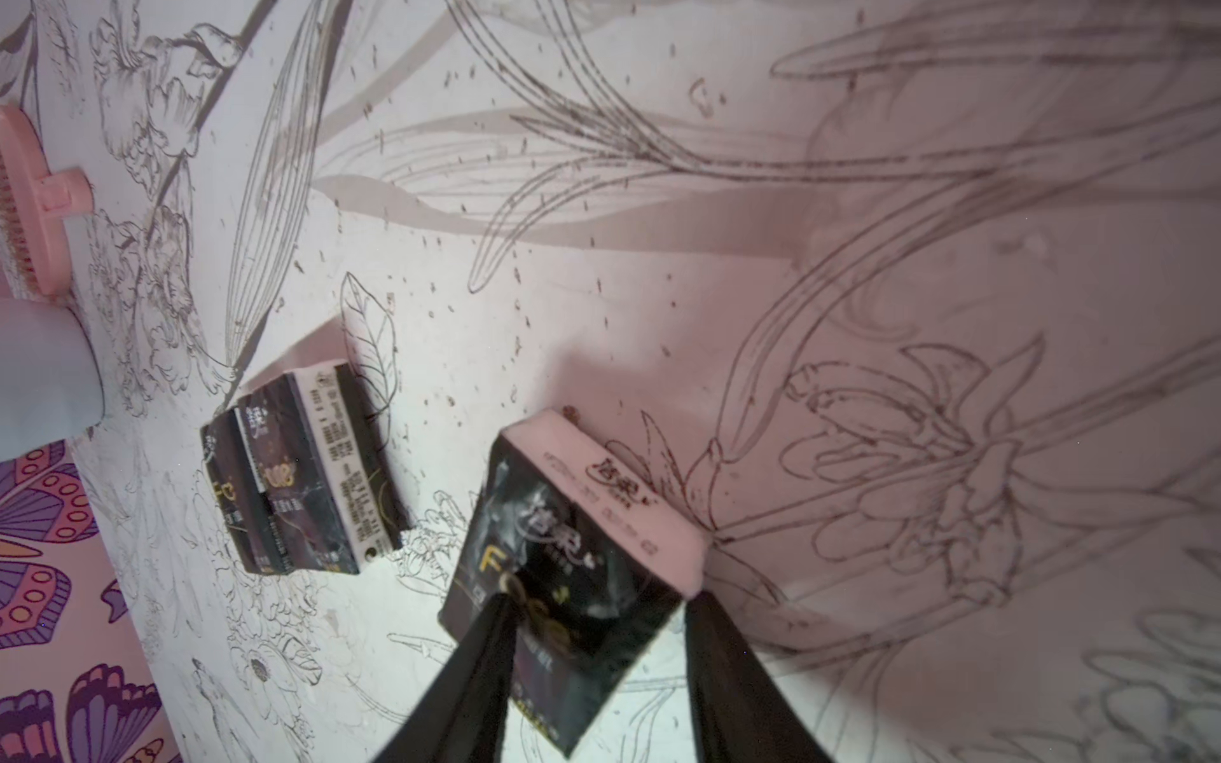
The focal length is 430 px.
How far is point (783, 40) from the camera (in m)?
0.071
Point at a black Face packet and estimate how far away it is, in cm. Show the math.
Position in the image: (579, 542)
Edges: (474, 514), (643, 648)
Size in pixels = √((643 − 474)² + (648 − 514)²) = 216 px
Real size ≈ 4.1 cm
Depth = focal length × real size ÷ size in pixels = 430 × 4.1 ÷ 216 = 8.2 cm
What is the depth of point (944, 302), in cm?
6.7
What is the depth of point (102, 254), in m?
0.267
